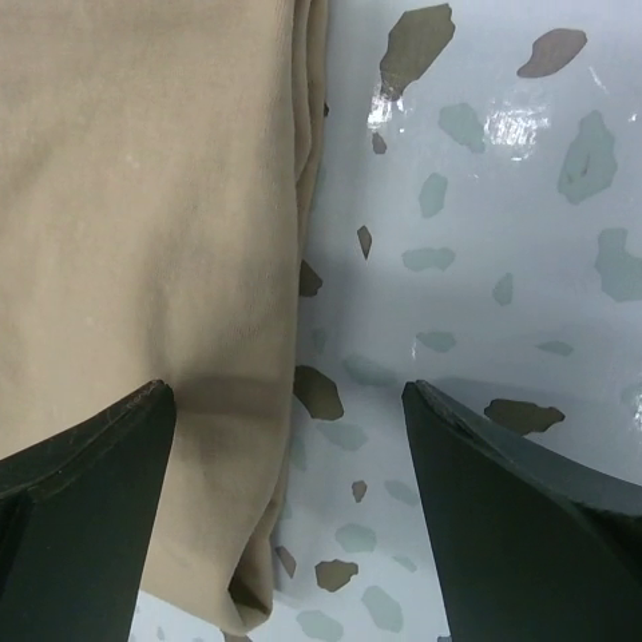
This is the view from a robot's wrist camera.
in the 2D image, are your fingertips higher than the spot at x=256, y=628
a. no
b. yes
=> b. yes
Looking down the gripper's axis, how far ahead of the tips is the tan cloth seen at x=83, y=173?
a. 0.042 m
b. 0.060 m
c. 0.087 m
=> b. 0.060 m
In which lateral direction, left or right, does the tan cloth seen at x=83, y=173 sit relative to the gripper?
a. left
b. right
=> a. left
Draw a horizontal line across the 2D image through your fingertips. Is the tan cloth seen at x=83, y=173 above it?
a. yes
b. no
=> a. yes
